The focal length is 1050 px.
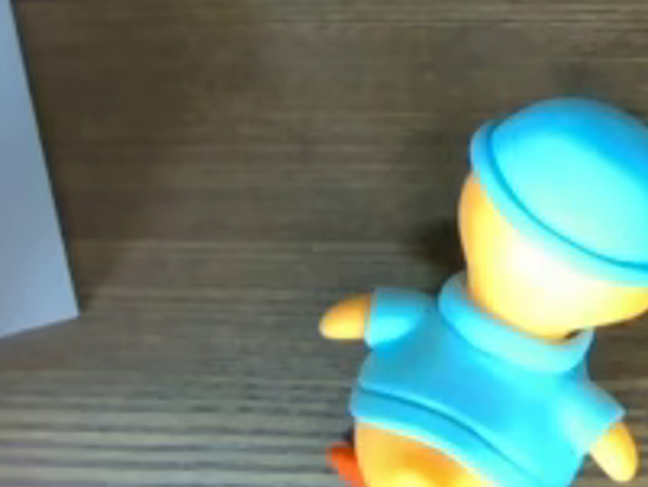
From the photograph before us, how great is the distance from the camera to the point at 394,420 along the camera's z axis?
9.03 inches

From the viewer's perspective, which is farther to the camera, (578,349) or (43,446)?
(43,446)

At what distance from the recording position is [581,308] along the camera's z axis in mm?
214

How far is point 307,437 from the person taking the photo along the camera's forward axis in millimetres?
286

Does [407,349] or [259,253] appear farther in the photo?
[259,253]

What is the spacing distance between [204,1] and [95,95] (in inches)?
1.56

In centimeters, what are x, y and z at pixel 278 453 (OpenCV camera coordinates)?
(-1.0, 5.5, 29.0)

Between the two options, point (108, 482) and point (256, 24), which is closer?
point (256, 24)

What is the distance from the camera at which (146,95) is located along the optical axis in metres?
0.294

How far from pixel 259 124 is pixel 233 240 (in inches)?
1.23

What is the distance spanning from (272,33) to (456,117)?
2.10 inches

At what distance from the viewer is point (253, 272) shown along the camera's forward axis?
28.7cm

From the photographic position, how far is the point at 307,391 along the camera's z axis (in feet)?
0.934

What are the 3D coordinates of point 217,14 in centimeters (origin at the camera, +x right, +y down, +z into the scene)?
(-2.6, -6.0, 28.5)

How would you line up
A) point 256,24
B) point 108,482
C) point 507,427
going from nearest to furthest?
point 507,427, point 256,24, point 108,482

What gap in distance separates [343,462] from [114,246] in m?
0.086

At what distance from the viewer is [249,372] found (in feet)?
0.953

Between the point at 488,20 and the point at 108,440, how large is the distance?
0.503ft

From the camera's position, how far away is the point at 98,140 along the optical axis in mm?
301

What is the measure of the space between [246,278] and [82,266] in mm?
47

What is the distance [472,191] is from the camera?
222 mm

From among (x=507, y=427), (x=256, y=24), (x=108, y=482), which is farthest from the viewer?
(x=108, y=482)

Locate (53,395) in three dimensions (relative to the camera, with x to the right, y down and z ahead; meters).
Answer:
(-0.070, 0.041, 0.313)
